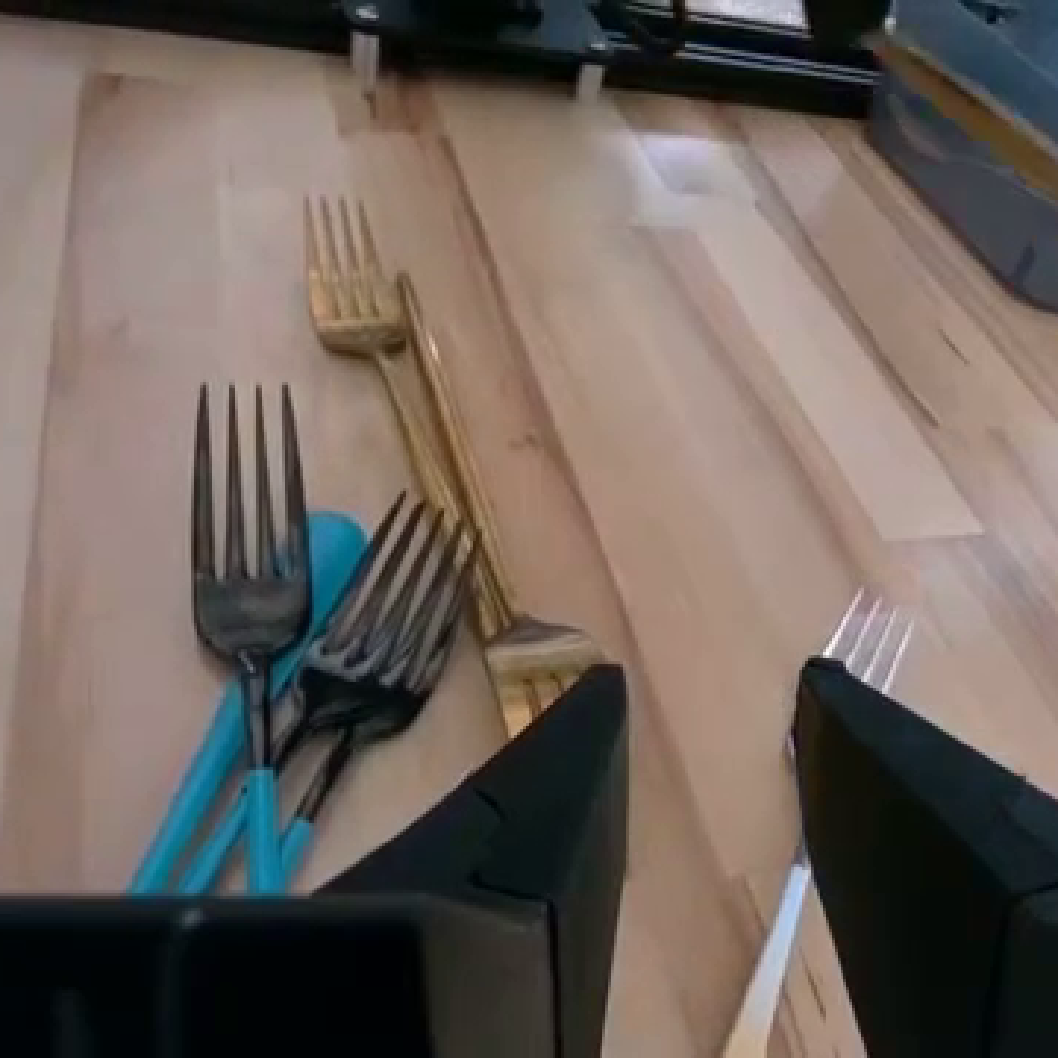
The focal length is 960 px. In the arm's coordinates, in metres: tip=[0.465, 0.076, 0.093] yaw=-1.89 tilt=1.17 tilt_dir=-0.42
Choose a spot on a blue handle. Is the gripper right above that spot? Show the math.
Blue handle: pixel (339, 542)
Spot straight below the gripper: (562, 1012)
Error right in the image ≈ -0.063 m
Error up in the image ≈ 0.102 m
Image right, in the arm's axes = (cos(yaw), sin(yaw)) = (cos(-1.89), sin(-1.89)) = (-0.314, -0.949)
Image up, in the arm's axes = (-sin(yaw), cos(yaw)) = (0.949, -0.314)
Move = error right · image right + error up · image up = -0.063 · (-0.314, -0.949) + 0.102 · (0.949, -0.314) = (0.117, 0.028) m
New position = tip + move = (0.465, 0.076) + (0.117, 0.028) = (0.582, 0.104) m
Distance to move = √(0.117² + 0.028²) = 0.120 m
Lined up (within 0.02 m)? 0.120 ≥ 0.02, so no
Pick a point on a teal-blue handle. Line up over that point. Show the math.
Teal-blue handle: pixel (263, 780)
Spot straight below the gripper: (562, 1012)
Error right in the image ≈ -0.063 m
Error up in the image ≈ 0.033 m
Image right, in the arm's axes = (cos(yaw), sin(yaw)) = (cos(-1.89), sin(-1.89)) = (-0.314, -0.949)
Image up, in the arm's axes = (-sin(yaw), cos(yaw)) = (0.949, -0.314)
Move = error right · image right + error up · image up = -0.063 · (-0.314, -0.949) + 0.033 · (0.949, -0.314) = (0.051, 0.049) m
New position = tip + move = (0.465, 0.076) + (0.051, 0.049) = (0.516, 0.125) m
Distance to move = √(0.051² + 0.049²) = 0.071 m
Already lined up (within 0.02 m)? 0.071 ≥ 0.02, so no
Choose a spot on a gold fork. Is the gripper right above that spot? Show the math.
Gold fork: pixel (536, 650)
Spot straight below the gripper: (562, 1012)
Error right in the image ≈ -0.011 m
Error up in the image ≈ 0.078 m
Image right, in the arm's axes = (cos(yaw), sin(yaw)) = (cos(-1.89), sin(-1.89)) = (-0.314, -0.949)
Image up, in the arm's axes = (-sin(yaw), cos(yaw)) = (0.949, -0.314)
Move = error right · image right + error up · image up = -0.011 · (-0.314, -0.949) + 0.078 · (0.949, -0.314) = (0.077, -0.014) m
New position = tip + move = (0.465, 0.076) + (0.077, -0.014) = (0.542, 0.062) m
Distance to move = √(0.077² + (-0.014)²) = 0.078 m
Lined up (within 0.02 m)? 0.078 ≥ 0.02, so no
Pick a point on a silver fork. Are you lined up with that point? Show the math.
Silver fork: pixel (877, 627)
Spot straight below the gripper: (562, 1012)
Error right in the image ≈ 0.085 m
Error up in the image ≈ 0.109 m
Image right, in the arm's axes = (cos(yaw), sin(yaw)) = (cos(-1.89), sin(-1.89)) = (-0.314, -0.949)
Image up, in the arm's axes = (-sin(yaw), cos(yaw)) = (0.949, -0.314)
Move = error right · image right + error up · image up = 0.085 · (-0.314, -0.949) + 0.109 · (0.949, -0.314) = (0.077, -0.115) m
New position = tip + move = (0.465, 0.076) + (0.077, -0.115) = (0.542, -0.039) m
Distance to move = √(0.077² + (-0.115)²) = 0.138 m
Lined up (within 0.02 m)? 0.138 ≥ 0.02, so no
